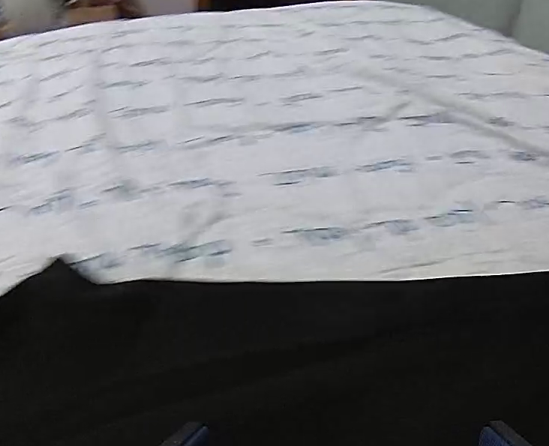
Operator: How far is the bed sheet near 277,129 from me, looking through this camera (centimetres)? Just the number.
Robot: 40.5
Operator: How far does the black pants near 322,354 sit from the bed sheet near 277,129 (centimetres)? Just the number.
Robot: 22.7
Operator: Depth comparison between the surface at 500,194 and the black pants near 322,354: which is farther?
Robot: surface at 500,194
Operator: Which one is more distant from the lens: the surface at 2,107 or the surface at 13,195?
Robot: surface at 2,107
Operator: need distance the surface at 13,195 to the surface at 192,209
Report lengths in centimetres. Just the number.
Robot: 11.4
Operator: Which sits in front relative to the camera, the surface at 192,209 or the surface at 227,278?
Robot: surface at 227,278
Operator: Please tell me the depth of the surface at 198,112 as seen from the camera. Report lengths in centimetres. Just the number.
Robot: 42.6
Operator: What's the distance from my viewpoint to the surface at 42,303 (centimetres)? Just the number.
Robot: 21.6
